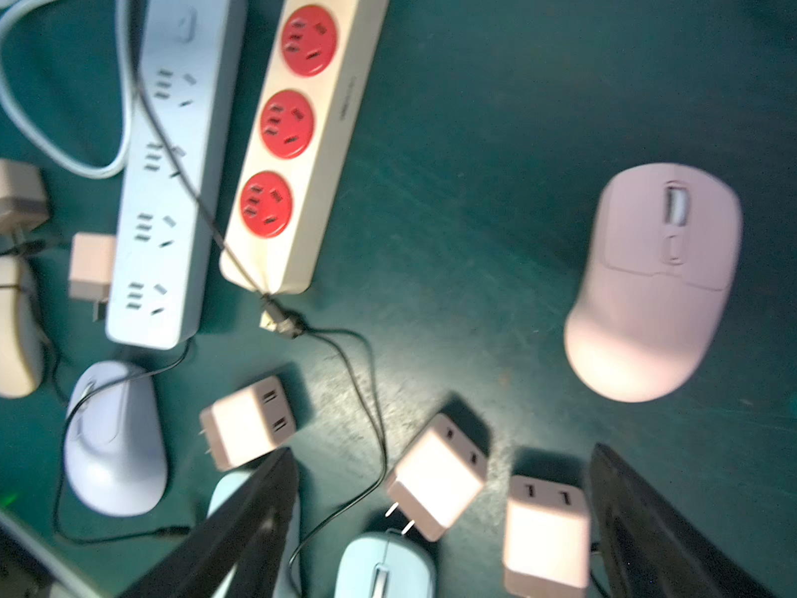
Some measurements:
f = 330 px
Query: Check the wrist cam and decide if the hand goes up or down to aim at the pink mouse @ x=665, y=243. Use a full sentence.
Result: Pointing the TCP at the pink mouse @ x=665, y=243 means moving it in the image up.
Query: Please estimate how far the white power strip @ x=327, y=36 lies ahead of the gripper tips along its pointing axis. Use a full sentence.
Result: Along the tool axis, the white power strip @ x=327, y=36 sits beyond the tool tip by 15.6 centimeters.
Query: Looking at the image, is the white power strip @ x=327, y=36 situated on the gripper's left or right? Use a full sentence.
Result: In this image, the white power strip @ x=327, y=36 sits on the gripper's left.
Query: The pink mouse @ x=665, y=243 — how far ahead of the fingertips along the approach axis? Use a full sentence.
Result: To be level with the pink mouse @ x=665, y=243, the gripper must still advance 7.8 centimeters.
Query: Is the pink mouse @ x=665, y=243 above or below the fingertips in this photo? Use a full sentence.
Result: In the photo, the pink mouse @ x=665, y=243 is above the fingertips.
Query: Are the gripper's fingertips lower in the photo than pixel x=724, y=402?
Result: Yes.
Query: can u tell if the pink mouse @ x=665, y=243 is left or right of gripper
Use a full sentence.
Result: For alignment with the pink mouse @ x=665, y=243, the direction of travel is right.
